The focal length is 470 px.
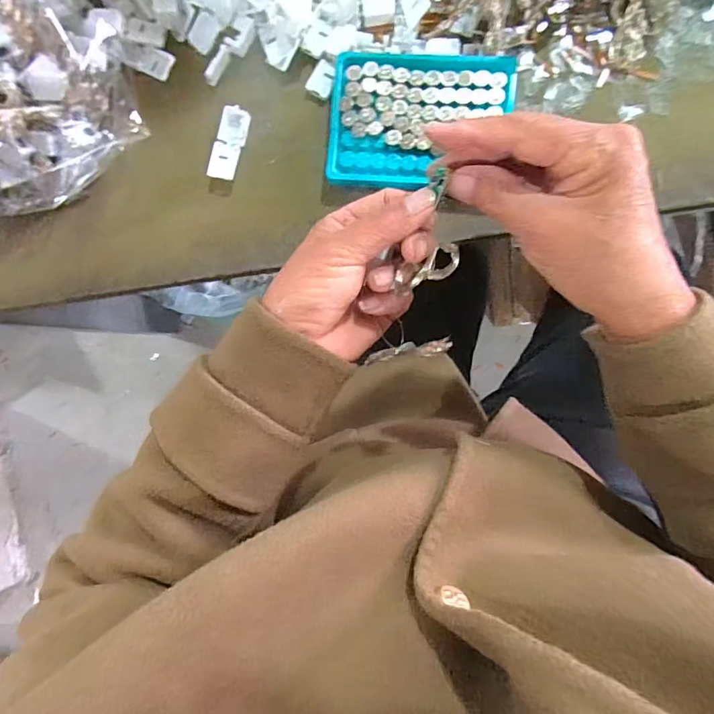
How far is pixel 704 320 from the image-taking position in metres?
0.217

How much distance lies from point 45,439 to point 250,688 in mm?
1207

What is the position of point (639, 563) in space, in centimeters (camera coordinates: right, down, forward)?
(12.4, 9.0, 20.5)

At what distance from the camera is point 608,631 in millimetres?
180

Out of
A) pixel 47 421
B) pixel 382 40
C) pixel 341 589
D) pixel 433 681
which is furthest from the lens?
pixel 47 421

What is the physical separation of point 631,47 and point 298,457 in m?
0.372

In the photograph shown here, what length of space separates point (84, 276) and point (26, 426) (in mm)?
978

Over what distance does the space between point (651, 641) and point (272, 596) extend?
0.143 m

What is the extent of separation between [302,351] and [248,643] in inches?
5.28

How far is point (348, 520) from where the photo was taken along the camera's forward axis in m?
0.215

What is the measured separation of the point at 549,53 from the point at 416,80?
0.103 metres

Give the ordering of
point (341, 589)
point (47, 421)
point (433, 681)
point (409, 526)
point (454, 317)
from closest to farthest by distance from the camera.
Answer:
1. point (433, 681)
2. point (341, 589)
3. point (409, 526)
4. point (454, 317)
5. point (47, 421)

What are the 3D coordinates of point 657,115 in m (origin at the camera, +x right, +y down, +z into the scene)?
(0.222, -0.178, 0.345)

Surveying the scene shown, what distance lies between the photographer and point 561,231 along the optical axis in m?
0.219

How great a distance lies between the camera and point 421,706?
0.173 meters

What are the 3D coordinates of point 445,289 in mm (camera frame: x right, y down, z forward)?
(102, -78, 543)

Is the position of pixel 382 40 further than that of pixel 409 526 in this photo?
Yes

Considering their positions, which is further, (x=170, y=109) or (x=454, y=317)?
(x=454, y=317)

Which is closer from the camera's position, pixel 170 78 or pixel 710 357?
pixel 710 357

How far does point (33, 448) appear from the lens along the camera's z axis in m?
1.135

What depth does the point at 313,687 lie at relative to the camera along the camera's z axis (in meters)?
0.176

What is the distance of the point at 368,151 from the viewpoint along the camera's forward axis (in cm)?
34.7

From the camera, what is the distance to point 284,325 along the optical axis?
0.249 metres
